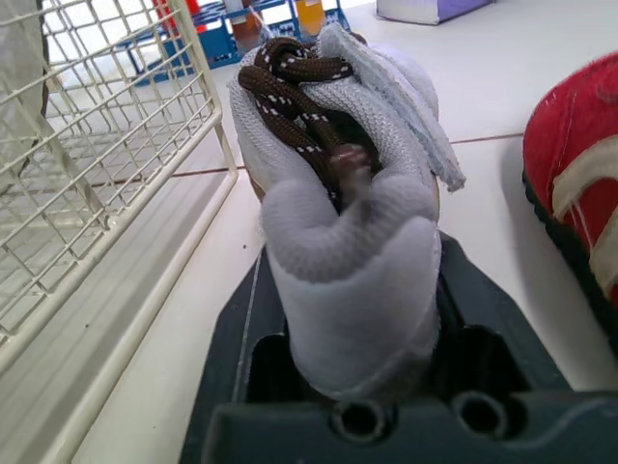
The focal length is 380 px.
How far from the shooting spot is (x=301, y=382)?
0.206 feet

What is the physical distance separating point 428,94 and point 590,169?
0.052 m

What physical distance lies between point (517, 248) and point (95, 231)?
0.162 metres

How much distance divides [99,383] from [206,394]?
0.248 ft

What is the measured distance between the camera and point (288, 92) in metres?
0.074

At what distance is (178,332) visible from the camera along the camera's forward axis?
0.409 feet

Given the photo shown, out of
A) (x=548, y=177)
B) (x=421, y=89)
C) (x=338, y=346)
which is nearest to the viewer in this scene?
(x=338, y=346)

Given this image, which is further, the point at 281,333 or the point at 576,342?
the point at 576,342

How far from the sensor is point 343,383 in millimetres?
60

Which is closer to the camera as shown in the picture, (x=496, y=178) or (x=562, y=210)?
(x=562, y=210)

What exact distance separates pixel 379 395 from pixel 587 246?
7.8 centimetres

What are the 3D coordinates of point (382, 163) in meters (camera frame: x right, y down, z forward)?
(0.013, -0.012, 0.069)

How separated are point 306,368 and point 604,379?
0.073 m

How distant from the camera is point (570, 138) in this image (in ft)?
0.365

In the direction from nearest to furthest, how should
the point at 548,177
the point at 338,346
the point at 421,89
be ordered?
the point at 338,346
the point at 421,89
the point at 548,177

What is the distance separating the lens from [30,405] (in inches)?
4.47

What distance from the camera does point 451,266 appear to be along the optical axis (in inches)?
2.86

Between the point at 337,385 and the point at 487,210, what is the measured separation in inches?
4.07

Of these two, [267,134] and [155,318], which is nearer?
[267,134]

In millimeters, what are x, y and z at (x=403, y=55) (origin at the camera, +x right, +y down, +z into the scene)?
(21, -39, 85)

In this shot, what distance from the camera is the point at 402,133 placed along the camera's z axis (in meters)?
0.070

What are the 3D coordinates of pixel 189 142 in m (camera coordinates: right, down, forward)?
(-0.058, -0.042, 0.183)

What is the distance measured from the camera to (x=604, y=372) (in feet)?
0.282
